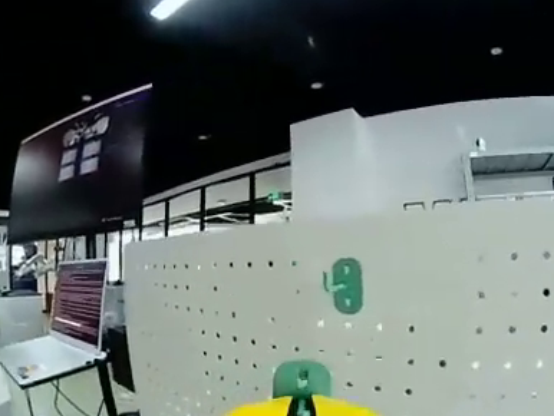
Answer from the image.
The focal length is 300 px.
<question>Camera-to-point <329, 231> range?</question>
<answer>Roughly 9.8 inches from the viewpoint.</answer>
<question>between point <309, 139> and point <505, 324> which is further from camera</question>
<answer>That's point <309, 139>.</answer>
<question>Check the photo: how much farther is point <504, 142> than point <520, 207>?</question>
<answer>Depth difference is 74.1 inches.</answer>
